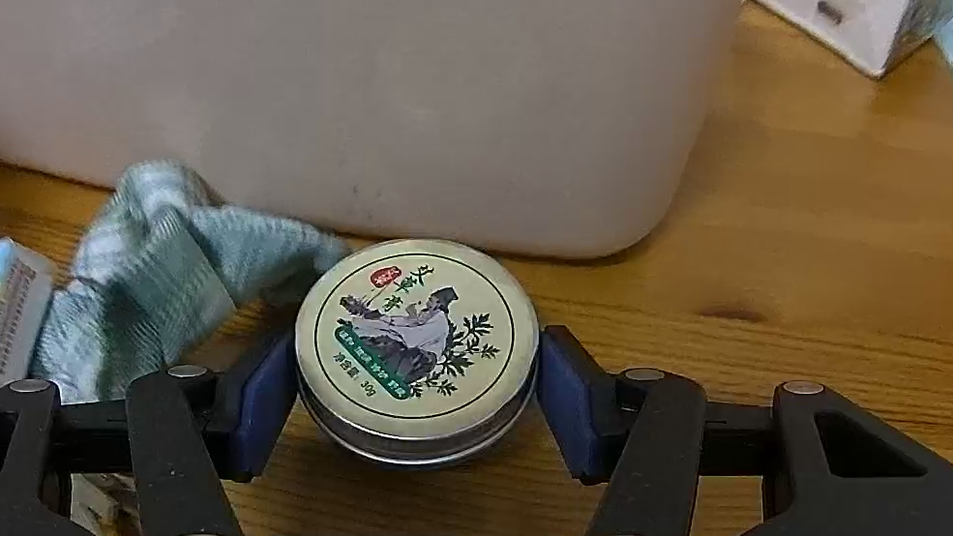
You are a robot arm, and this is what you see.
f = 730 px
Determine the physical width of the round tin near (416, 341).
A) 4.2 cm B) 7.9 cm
A
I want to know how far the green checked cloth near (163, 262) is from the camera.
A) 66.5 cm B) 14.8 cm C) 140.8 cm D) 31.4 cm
B
